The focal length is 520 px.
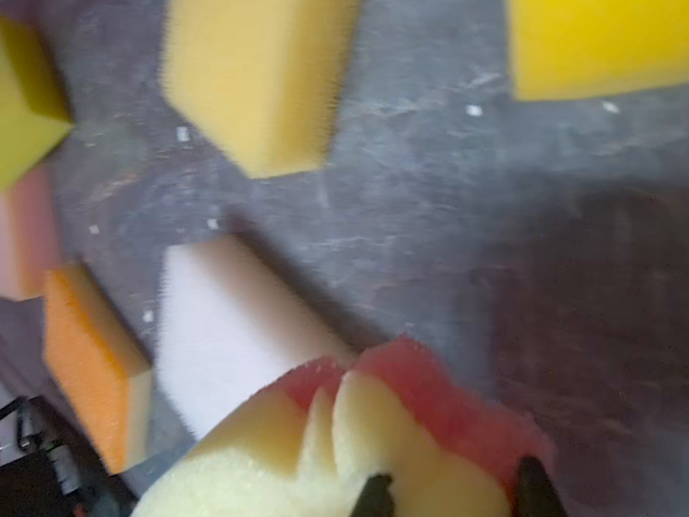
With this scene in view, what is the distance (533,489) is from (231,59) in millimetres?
145

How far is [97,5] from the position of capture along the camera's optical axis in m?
0.306

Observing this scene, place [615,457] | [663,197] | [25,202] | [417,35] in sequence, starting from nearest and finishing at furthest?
[663,197], [615,457], [417,35], [25,202]

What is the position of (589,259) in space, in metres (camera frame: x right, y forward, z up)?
(0.060, 0.119, 0.000)

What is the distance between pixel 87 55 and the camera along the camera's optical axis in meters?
0.330

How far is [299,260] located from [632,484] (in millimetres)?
134

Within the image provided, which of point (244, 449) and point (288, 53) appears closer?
point (244, 449)

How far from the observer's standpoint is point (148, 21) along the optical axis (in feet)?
0.872

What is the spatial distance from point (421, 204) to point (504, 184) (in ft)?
0.101

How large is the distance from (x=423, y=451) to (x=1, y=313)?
623 mm

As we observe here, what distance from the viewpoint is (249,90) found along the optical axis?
0.547ft

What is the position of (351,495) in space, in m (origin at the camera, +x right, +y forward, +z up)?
(0.002, 0.095, -0.037)

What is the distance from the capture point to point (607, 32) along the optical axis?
8.1 centimetres

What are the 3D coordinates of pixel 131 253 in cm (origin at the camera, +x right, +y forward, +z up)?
(-11.9, 33.3, 0.5)

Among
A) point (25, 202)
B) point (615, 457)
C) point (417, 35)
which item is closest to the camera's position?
point (615, 457)

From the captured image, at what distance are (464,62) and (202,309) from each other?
13.8cm

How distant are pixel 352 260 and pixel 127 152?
0.183m

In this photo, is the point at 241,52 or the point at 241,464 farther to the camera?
the point at 241,52

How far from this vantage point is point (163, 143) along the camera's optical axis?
0.910 ft

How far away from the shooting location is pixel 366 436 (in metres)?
0.094

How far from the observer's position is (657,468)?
118 millimetres

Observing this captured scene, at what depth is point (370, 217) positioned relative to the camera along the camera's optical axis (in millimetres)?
176

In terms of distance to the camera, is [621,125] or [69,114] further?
[69,114]
